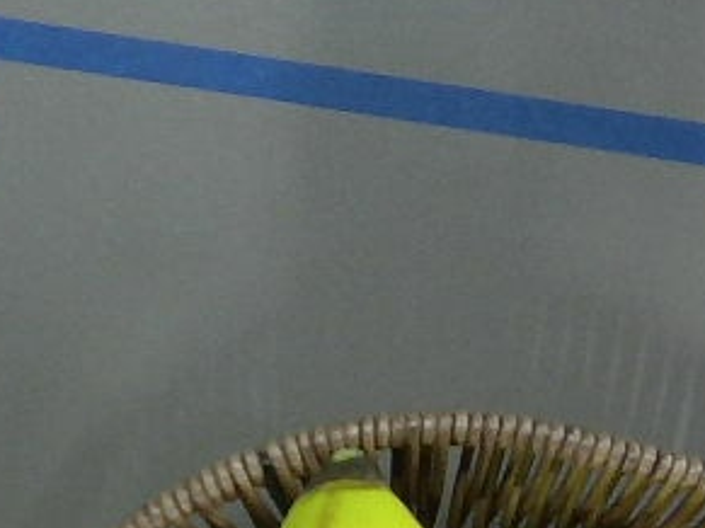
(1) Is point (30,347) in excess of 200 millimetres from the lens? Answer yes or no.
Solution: Yes.
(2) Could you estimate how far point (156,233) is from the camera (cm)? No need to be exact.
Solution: Depth: 27 centimetres.
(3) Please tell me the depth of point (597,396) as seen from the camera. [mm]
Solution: About 280 millimetres.
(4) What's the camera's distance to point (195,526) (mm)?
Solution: I'd estimate 242 millimetres.
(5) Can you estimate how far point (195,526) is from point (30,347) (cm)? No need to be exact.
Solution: About 6 centimetres apart.
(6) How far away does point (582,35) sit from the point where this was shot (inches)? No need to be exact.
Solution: About 11 inches from the camera.
